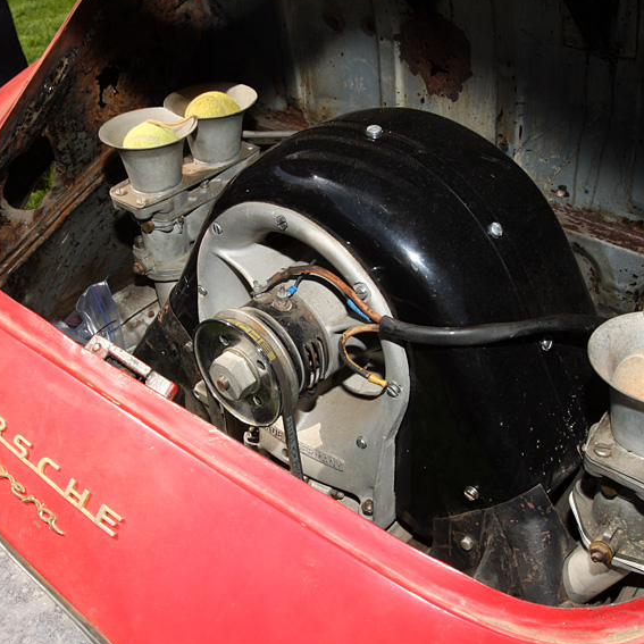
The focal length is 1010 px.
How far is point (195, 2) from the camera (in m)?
1.478
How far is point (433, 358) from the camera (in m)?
0.933
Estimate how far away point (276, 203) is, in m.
0.999
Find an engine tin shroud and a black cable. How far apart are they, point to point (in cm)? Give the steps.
Engine tin shroud: at (446, 283), depth: about 92.6 cm
Black cable: at (487, 329), depth: about 88.9 cm
Gap across the image: about 5.2 cm
Depth gap = 92.6 - 88.9 = 3.7 cm
Straight-line distance = sqrt(gap across the image^2 + depth gap^2) = sqrt(5.2^2 + 3.7^2) = 6.4 cm
